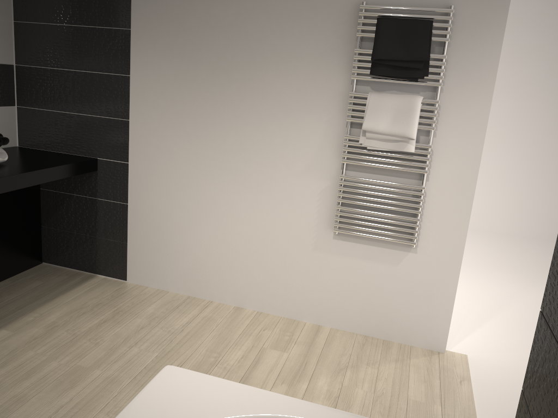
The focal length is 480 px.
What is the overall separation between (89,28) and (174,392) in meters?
2.58

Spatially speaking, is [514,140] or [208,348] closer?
[208,348]

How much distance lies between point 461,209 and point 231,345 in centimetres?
147

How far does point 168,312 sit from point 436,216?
1703mm

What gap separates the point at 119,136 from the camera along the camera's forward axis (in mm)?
3153

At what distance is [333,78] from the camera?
8.82ft

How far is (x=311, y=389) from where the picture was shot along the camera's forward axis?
2.37 m

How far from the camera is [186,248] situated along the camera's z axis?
3.18 metres

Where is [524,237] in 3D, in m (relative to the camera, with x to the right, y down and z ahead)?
(2.73, 0.49, 5.36)

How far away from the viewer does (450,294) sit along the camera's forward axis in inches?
108

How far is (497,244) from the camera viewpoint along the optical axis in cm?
504

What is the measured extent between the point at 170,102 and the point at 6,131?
4.03ft

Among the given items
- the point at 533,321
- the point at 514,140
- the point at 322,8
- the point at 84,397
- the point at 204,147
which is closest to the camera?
the point at 84,397

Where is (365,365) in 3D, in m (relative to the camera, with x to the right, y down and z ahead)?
(0.47, 0.94, 2.62)

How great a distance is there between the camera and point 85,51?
3101mm

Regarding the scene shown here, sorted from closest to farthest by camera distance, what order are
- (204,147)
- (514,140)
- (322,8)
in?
1. (322,8)
2. (204,147)
3. (514,140)

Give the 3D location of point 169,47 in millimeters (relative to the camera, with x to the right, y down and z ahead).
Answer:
(-664, -885, 2933)

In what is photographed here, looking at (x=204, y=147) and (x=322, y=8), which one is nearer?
(x=322, y=8)

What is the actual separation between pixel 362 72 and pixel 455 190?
32.0 inches

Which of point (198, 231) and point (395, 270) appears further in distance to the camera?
point (198, 231)

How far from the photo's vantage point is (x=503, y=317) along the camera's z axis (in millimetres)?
3355

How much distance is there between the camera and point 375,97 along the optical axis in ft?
8.44

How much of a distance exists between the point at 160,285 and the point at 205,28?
1708mm
